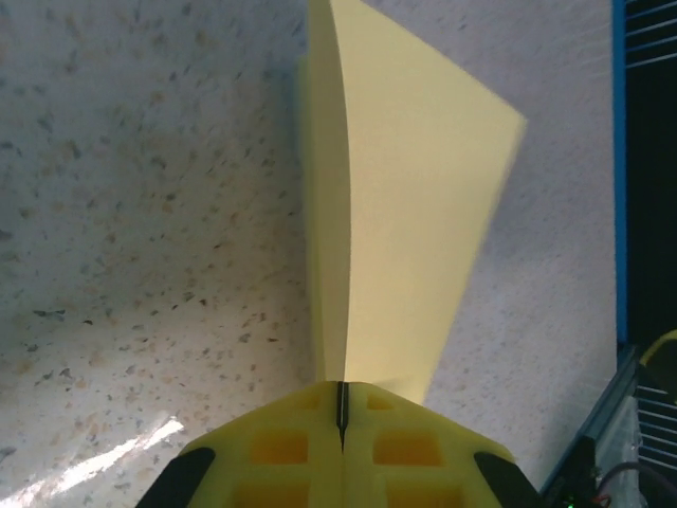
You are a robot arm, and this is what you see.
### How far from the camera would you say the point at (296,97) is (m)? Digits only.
0.158

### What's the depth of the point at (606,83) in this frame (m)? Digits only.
0.433

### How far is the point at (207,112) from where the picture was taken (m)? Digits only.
0.134

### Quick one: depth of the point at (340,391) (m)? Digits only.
0.084

